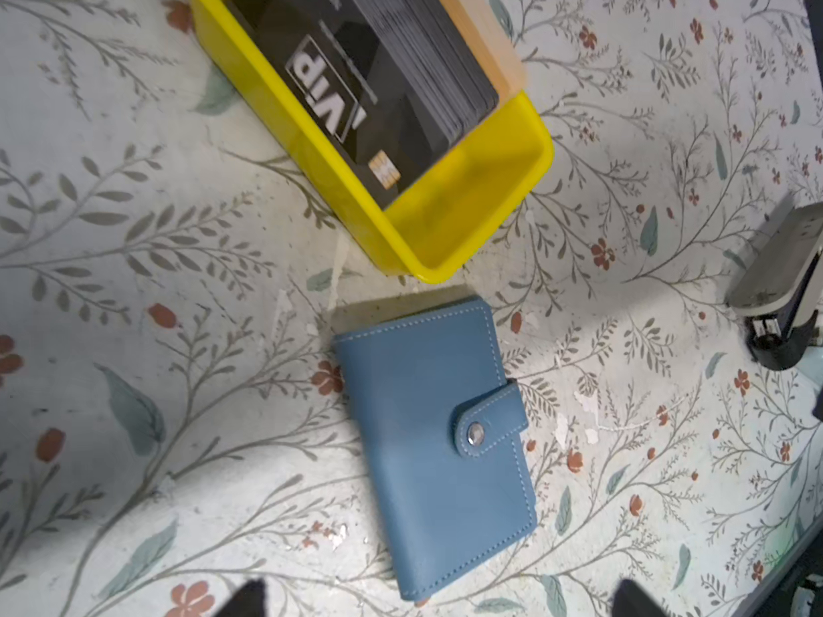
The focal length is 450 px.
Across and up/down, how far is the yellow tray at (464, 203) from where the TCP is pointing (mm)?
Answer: right 14 millimetres, up 52 millimetres
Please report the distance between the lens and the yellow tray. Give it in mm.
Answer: 203 millimetres
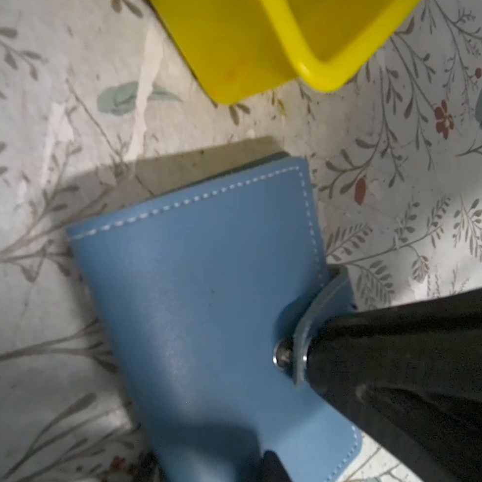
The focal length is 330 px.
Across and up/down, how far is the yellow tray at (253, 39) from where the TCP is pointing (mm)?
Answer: right 10 millimetres, up 100 millimetres
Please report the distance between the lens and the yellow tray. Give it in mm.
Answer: 70 millimetres
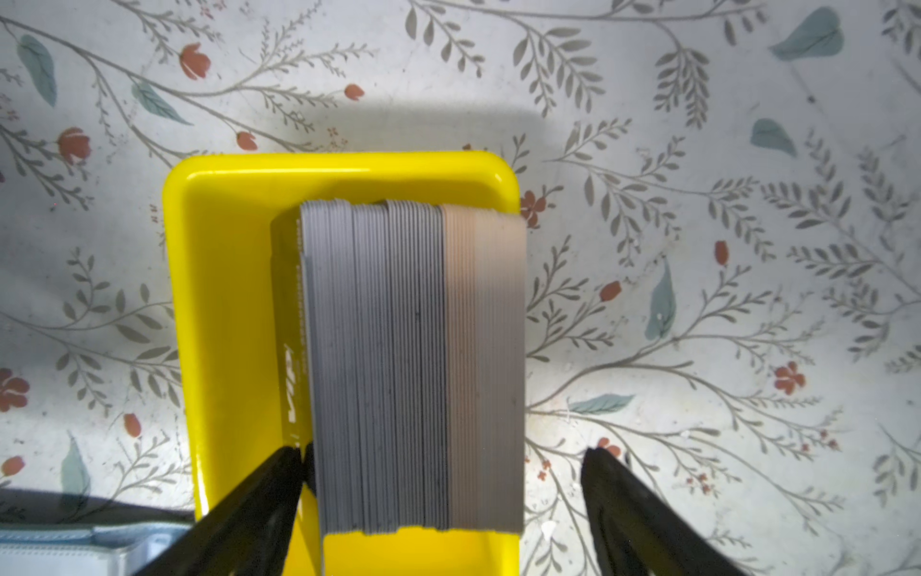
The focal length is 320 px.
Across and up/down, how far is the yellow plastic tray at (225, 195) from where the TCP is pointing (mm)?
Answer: left 61 millimetres, up 68 millimetres
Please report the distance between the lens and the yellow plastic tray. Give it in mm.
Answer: 89 millimetres
